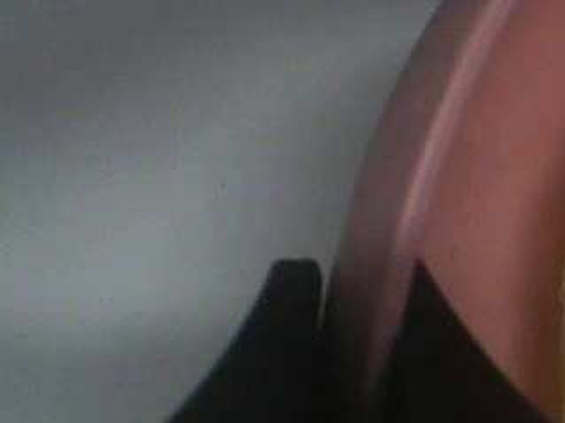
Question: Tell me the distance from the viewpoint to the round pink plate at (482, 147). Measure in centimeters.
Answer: approximately 13.5 cm

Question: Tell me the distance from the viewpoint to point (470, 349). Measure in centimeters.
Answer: approximately 9.2 cm

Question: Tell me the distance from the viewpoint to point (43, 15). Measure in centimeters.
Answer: approximately 23.7 cm

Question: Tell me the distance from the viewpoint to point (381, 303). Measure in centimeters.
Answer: approximately 9.5 cm

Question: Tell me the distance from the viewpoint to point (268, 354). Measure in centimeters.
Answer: approximately 9.2 cm

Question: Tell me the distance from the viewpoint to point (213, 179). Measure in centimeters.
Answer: approximately 25.4 cm

